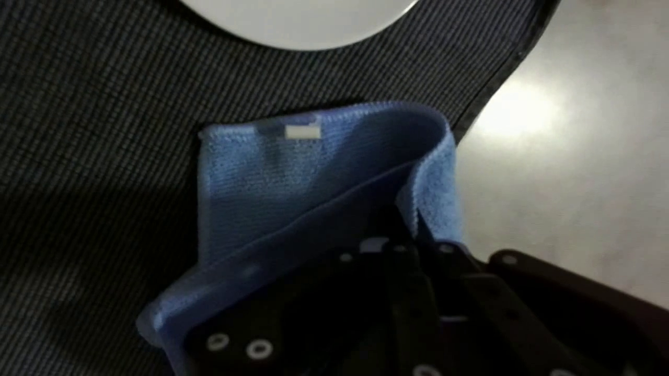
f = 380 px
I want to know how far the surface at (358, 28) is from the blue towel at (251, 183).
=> 80 mm
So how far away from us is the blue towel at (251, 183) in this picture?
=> 170 mm
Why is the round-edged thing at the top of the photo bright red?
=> It's white, not red
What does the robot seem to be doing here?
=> Handling or folding a cloth
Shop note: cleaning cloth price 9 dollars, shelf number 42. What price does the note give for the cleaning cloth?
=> 9 dollars
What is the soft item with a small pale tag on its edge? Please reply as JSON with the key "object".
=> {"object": "cloth"}
